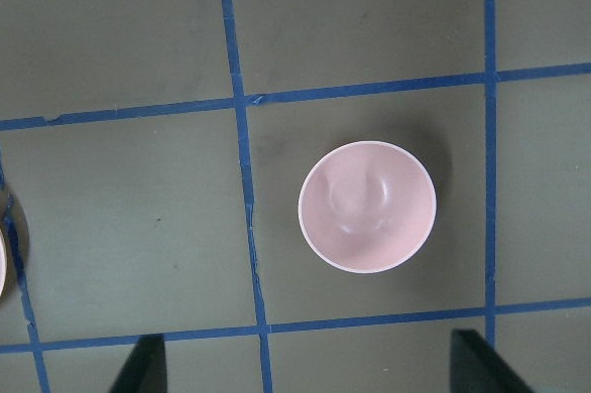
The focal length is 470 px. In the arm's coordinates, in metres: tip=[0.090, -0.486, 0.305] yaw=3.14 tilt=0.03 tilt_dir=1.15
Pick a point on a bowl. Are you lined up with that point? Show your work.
Bowl: at (367, 195)
Spot straight below the gripper: (288, 194)
Offset right in the picture ≈ 0.076 m
Offset up in the picture ≈ -0.003 m
Picture right, in the arm's axes = (cos(yaw), sin(yaw)) = (cos(3.14), sin(3.14)) = (-1.000, 0.002)
Picture up, in the arm's axes = (-sin(yaw), cos(yaw)) = (-0.002, -1.000)
Move = offset right × picture right + offset up × picture up = 0.076 × (-1.000, 0.002) + (-0.003) × (-0.002, -1.000) = (-0.076, 0.003) m
Target = tip + move = (0.090, -0.486) + (-0.076, 0.003) = (0.014, -0.483) m
Length of the move = √((-0.076)² + 0.003²) = 0.076 m
Lined up (within 0.02 m)? 0.076 ≥ 0.02, so no
